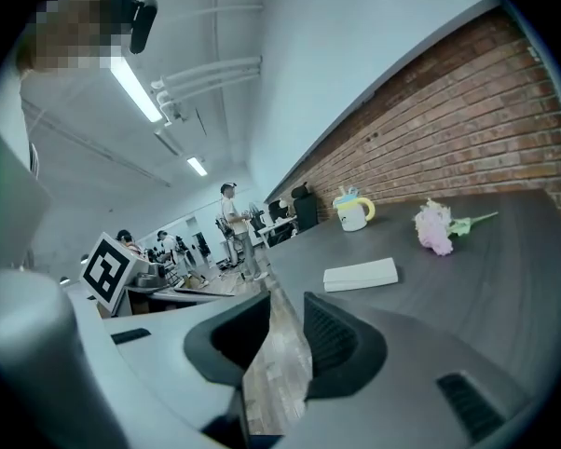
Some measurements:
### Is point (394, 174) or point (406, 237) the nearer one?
point (406, 237)

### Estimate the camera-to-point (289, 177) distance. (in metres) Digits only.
2.31

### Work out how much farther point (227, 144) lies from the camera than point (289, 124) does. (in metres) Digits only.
2.00

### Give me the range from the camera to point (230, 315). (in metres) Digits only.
0.07

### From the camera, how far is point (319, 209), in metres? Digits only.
1.85

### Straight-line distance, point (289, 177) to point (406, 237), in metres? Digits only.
2.15

